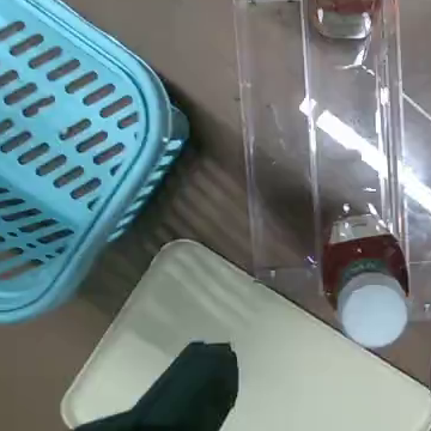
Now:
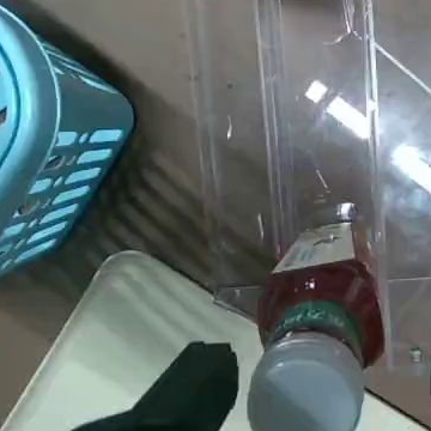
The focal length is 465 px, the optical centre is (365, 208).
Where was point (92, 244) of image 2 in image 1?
[150, 235]
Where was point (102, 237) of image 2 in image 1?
[158, 229]
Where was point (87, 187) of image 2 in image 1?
[153, 186]
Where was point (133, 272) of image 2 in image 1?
[184, 257]
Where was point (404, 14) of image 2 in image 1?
[408, 52]
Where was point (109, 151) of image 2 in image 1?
[171, 157]
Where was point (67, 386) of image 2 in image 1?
[125, 354]
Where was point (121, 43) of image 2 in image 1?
[180, 70]
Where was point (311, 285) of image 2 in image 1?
[359, 251]
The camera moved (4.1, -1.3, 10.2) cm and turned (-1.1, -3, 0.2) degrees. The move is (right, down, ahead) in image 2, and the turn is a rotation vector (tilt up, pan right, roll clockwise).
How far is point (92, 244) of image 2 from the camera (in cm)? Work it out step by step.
Same point in image 1: (150, 235)
Lens distortion: small
With the camera's turn undone = (150, 235) rotated by (1.1, 3, -0.2) degrees = (179, 226)
Shift in x = 179 - 92 = 87 px
Pixels from centre = 179 - 365 = -186 px
Depth = (focal length × move right - pixels from centre × move ahead) / shift = (465 × 4.1 - (-186) × 10.2) / 87 = (1906.5 - (-1897.2)) / 87 = 3803.7 / 87 = 43.7 cm
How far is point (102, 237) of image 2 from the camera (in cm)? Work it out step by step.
Same point in image 1: (158, 229)
Lens distortion: small
With the camera's turn undone = (158, 229) rotated by (1.1, 3, -0.2) degrees = (187, 220)
Shift in x = 187 - 102 = 85 px
Pixels from centre = 187 - 365 = -178 px
Depth = (focal length × move right - pixels from centre × move ahead) / shift = (465 × 4.1 - (-178) × 10.2) / 85 = (1906.5 - (-1815.6)) / 85 = 3722.1 / 85 = 43.8 cm
